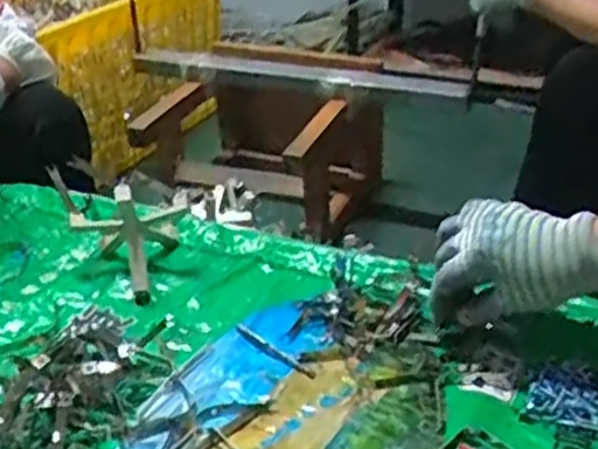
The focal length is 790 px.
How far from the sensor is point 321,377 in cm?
61.1

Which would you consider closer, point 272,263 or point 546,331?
point 546,331

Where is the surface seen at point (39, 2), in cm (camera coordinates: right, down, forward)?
(-67.8, -57.7, 204.6)

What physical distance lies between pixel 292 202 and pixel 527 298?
0.87 meters

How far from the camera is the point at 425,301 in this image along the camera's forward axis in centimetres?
66.8

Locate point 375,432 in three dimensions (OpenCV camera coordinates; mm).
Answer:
(54, 146, 558)

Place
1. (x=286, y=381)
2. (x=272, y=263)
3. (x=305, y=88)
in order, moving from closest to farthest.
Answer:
(x=286, y=381), (x=272, y=263), (x=305, y=88)

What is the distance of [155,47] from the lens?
1.75 meters

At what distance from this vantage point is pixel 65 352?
23.33 inches

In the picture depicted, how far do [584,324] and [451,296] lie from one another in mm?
109

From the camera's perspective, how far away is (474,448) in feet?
1.77

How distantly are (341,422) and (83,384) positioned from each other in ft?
0.62

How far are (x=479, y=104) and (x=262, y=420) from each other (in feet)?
6.59

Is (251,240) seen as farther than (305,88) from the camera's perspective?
No

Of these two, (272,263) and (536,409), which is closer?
(536,409)

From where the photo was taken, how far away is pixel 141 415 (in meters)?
0.57

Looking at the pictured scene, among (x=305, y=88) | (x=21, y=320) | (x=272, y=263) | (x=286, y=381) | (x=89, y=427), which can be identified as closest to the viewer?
(x=89, y=427)

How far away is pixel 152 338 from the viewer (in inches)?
24.98

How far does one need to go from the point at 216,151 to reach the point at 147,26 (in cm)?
31.9

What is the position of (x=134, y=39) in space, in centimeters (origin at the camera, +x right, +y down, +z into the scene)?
(-35.5, -40.1, 170.5)

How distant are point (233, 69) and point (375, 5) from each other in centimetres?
132.5

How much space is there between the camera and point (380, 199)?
5.649ft

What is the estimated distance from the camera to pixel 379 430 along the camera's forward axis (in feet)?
1.83
